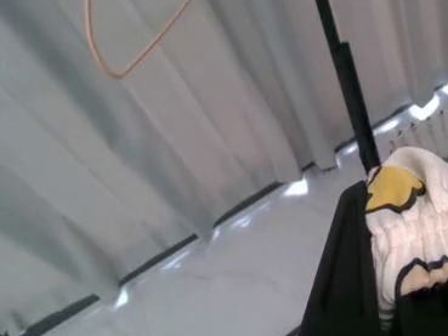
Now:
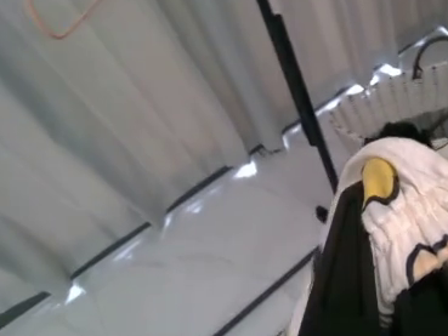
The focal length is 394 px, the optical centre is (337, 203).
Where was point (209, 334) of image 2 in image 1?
out of view
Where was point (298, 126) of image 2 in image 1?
[353, 145]
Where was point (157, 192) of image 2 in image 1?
[207, 204]
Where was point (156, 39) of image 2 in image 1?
[217, 55]
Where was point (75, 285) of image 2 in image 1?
[124, 291]
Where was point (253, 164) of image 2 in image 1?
[304, 181]
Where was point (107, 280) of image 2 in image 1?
[154, 289]
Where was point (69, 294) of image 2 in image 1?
[118, 299]
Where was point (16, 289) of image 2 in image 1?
[70, 290]
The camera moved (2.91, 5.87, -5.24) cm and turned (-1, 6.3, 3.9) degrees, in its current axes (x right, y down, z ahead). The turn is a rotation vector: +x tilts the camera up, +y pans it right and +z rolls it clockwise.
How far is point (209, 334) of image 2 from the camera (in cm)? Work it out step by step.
Match in image 1: out of view, so can't triangulate
Estimated depth ≈ 116.0 cm
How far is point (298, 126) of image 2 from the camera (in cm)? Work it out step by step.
Match in image 1: (353, 145)
Lens distortion: small
With the camera's turn undone = (353, 145) rotated by (1, -6.3, -3.9) degrees = (305, 138)
Shift in y = 138 − 126 = 12 px
Pixels from centre = 138 − 203 = -65 px
Depth = (focal length × move down − pixels from centre × move ahead) / shift = (394 × 5.87 − (-65) × (-5.24)) / 12 = (2312.78 − 340.6) / 12 = 1972.18 / 12 = 164.3 cm
